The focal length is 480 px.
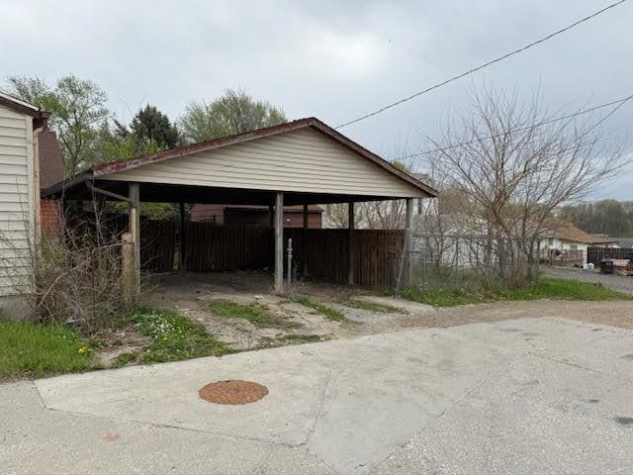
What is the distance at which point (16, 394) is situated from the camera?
4.46m

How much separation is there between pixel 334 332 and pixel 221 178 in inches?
159

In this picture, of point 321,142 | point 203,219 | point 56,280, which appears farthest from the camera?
point 203,219

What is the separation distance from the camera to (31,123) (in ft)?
22.9

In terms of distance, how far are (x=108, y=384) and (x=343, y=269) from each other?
9.87 m

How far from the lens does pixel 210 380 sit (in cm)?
504

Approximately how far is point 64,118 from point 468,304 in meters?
21.9

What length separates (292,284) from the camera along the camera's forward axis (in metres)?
11.8

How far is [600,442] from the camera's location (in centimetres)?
375

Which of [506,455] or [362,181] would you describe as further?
[362,181]

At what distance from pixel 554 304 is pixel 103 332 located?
33.0ft

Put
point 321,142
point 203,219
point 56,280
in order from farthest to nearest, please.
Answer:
point 203,219
point 321,142
point 56,280

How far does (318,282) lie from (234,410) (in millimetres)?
9990

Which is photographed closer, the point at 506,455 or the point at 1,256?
the point at 506,455

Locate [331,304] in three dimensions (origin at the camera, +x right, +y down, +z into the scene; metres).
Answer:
(0.32, 1.40, 10.14)

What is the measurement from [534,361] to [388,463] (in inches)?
141

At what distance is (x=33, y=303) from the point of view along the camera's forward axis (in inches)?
258

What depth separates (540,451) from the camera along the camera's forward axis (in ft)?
11.7

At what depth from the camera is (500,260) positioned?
13.4 m

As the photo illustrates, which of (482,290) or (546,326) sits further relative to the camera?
(482,290)

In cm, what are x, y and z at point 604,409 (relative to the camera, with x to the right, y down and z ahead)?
(269, 160, 450)

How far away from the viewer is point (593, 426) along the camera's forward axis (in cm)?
409

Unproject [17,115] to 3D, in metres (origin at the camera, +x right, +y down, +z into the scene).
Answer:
(-4.27, -1.74, 6.88)
